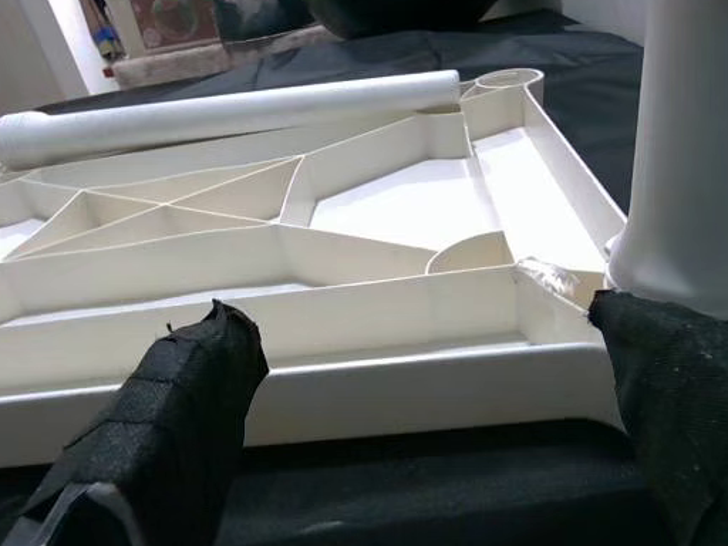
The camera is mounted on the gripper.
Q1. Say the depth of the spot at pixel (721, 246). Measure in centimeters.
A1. 13.6 centimeters

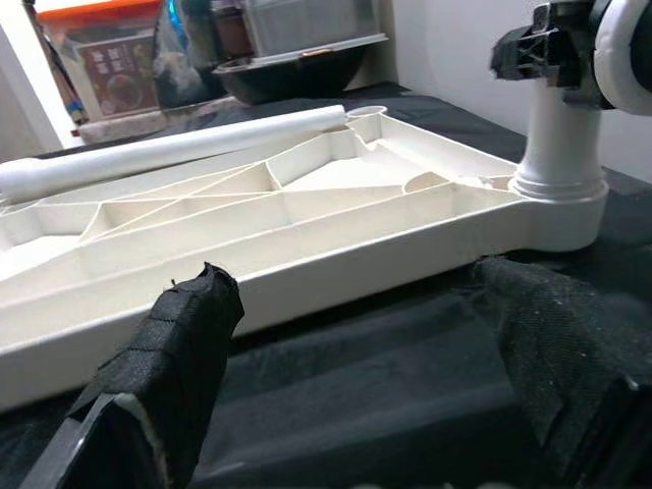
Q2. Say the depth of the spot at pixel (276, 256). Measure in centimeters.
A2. 24.1 centimeters

